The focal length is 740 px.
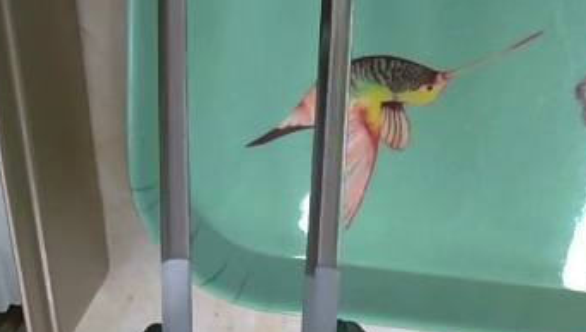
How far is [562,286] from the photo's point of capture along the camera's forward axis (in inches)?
9.10

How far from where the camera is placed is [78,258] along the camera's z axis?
0.700 feet

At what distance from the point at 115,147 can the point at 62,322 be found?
57 mm

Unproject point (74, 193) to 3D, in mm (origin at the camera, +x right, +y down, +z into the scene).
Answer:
(-63, 8, 211)

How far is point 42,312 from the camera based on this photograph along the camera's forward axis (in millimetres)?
188

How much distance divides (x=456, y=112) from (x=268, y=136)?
0.176ft

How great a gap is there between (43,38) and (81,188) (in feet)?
0.154

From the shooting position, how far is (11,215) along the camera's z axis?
171mm

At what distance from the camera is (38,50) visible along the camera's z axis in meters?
0.185

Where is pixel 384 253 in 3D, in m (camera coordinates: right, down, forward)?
(0.028, 0.028, 0.231)

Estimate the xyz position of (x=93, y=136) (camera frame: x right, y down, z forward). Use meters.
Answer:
(-0.061, -0.009, 0.226)

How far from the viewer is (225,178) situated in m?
0.226

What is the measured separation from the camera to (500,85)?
0.212 m

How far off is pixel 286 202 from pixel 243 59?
0.045m

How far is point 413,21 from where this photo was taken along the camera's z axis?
208 mm

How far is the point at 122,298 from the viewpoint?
0.246m

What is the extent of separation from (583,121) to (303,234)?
0.283ft

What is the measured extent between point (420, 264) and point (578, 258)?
4.7cm
